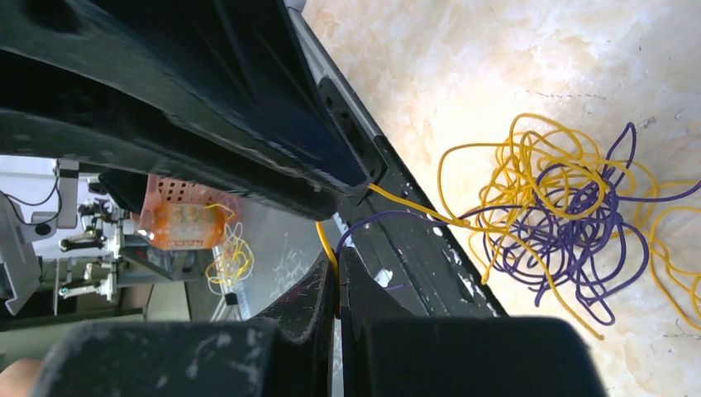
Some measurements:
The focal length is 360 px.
Is the spot at column 174, row 16 located more distant from the camera compared to the spot at column 392, row 63? Return a boolean.
Answer:
false
Give the depth of the spot at column 222, row 80 relative to the camera. I need it in m. Leave out the unit.
Answer:
0.089
I'm wondering how far the spot at column 392, row 63 is from the spot at column 174, row 16. I need it in m. Leave out the unit.
Answer:
0.372
Depth of the spot at column 21, row 40 from the viewer? I need it in m. Leave out the unit.
Answer:
0.069
Checking: how far is the spot at column 128, row 63 from my camera right now? I need it in m. Leave out the unit.
Answer:
0.073
Along the viewing direction, how far away is the spot at column 336, row 227? I need it in m. Leave out the unit.
Answer:
0.488
